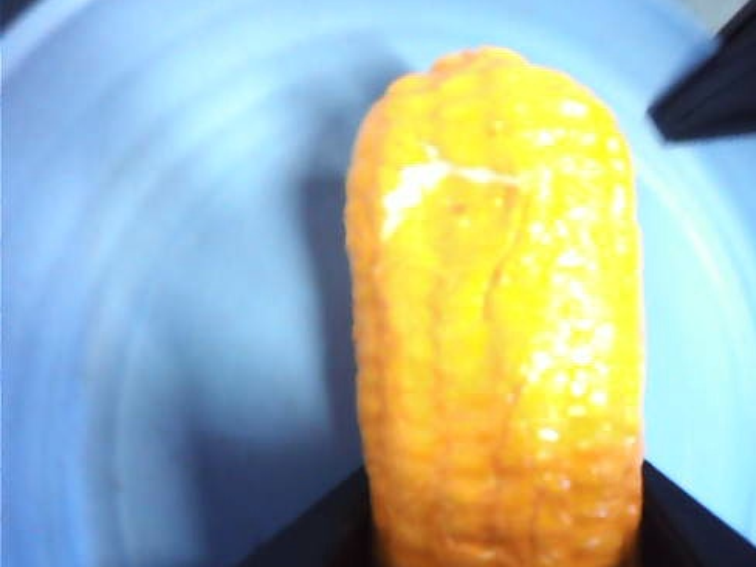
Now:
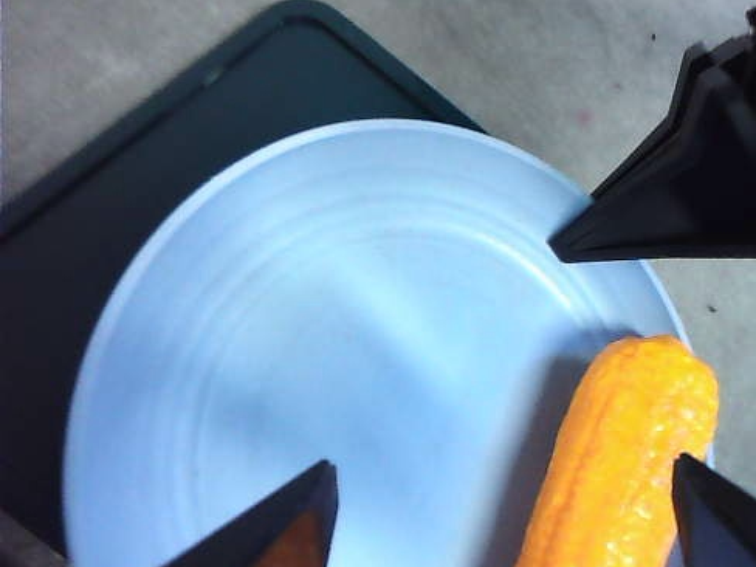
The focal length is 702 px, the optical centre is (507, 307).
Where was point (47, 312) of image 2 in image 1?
out of view
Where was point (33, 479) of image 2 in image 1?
out of view
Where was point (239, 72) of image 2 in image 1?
out of view
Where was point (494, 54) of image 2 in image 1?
out of view
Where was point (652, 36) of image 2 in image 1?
out of view
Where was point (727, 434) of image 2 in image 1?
out of view
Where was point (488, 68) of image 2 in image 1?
out of view
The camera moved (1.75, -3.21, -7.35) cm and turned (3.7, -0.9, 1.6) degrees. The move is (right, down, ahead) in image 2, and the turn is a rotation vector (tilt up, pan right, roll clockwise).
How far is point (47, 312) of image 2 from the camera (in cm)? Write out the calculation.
Match in image 1: out of view, so can't triangulate
Estimated depth ~ 28.8 cm
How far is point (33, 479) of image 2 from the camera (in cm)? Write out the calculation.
Match in image 1: out of view, so can't triangulate
Estimated depth ~ 26.4 cm
